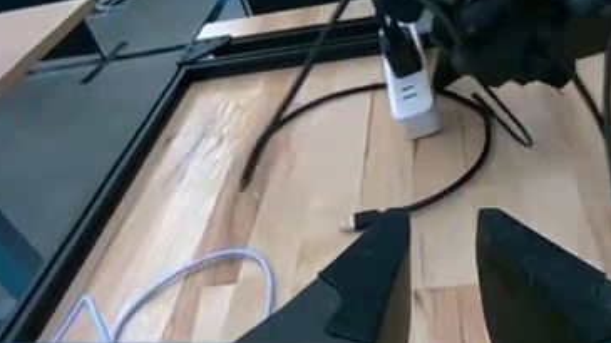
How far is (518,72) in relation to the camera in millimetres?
391

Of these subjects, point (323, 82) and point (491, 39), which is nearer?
point (491, 39)

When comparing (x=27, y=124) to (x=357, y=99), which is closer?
(x=357, y=99)

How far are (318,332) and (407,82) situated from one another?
1.477 ft

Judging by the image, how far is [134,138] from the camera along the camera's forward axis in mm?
620

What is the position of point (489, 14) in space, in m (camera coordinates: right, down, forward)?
(0.136, -0.117, 0.380)

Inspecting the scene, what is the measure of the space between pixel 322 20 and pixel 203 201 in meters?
0.347

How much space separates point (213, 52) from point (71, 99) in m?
2.337

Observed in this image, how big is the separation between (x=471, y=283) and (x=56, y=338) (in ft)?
1.028

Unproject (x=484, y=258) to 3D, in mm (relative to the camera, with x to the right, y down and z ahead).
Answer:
(32, 15, 93)

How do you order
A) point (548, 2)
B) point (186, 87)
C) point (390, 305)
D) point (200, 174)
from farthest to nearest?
point (186, 87) → point (200, 174) → point (548, 2) → point (390, 305)

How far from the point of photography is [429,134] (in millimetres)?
514

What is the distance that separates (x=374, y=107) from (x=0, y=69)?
83.4cm

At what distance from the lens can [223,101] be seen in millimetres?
668

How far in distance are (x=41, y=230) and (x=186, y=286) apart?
179.0 cm

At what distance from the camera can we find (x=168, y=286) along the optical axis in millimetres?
460

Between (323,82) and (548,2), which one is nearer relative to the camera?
(548,2)

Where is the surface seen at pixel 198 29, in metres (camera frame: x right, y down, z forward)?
(-0.588, -0.804, 3.135)

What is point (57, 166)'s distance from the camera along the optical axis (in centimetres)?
236.6

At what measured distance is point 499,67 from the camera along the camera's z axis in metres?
0.390

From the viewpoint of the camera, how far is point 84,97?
2813 mm

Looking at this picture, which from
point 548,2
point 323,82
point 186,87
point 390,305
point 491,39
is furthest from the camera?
point 186,87

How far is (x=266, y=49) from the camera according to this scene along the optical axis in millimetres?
720
